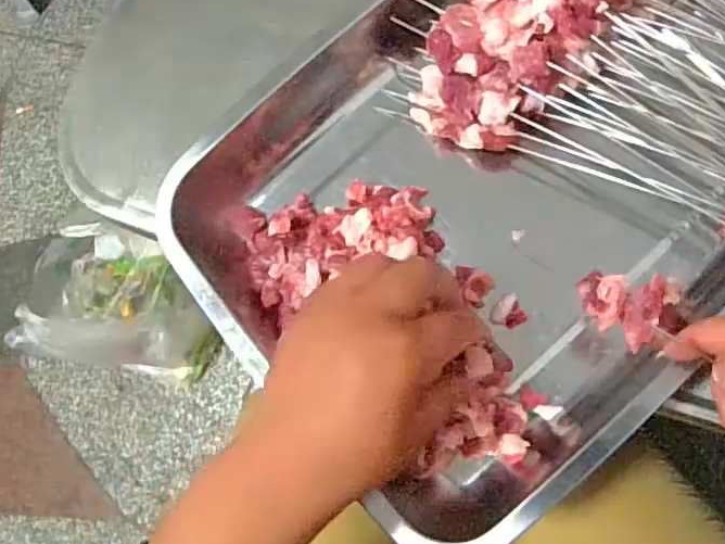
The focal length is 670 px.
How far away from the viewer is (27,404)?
3.363 ft

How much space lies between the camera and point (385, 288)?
0.272 metres

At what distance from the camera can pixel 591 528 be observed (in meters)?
0.389

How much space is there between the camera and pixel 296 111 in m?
0.400

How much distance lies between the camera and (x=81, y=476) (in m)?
0.996

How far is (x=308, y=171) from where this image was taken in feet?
1.260

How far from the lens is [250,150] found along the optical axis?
0.401 m
